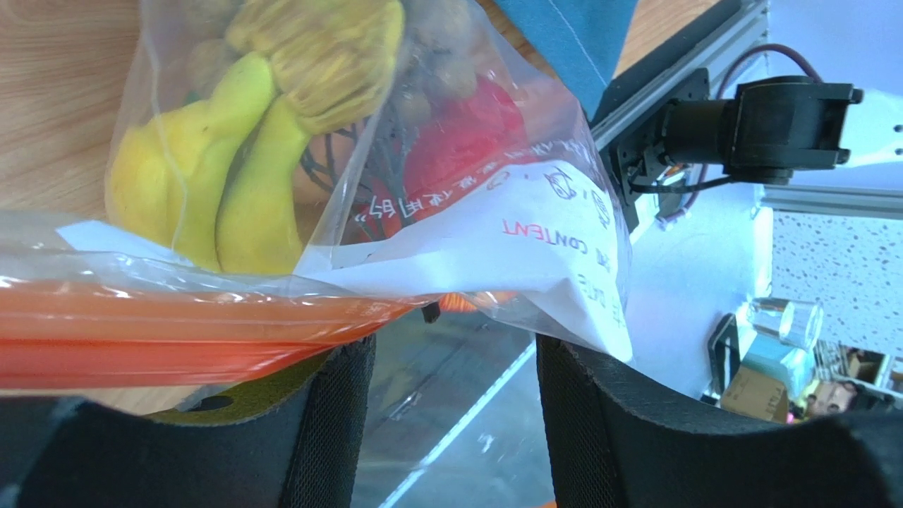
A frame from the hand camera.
Prompt: How far is it from the fingertips to the yellow banana seen at 177,150 (cm)? Reply in plain English.
Response: The separation between the fingertips and the yellow banana seen at 177,150 measures 11.2 centimetres.

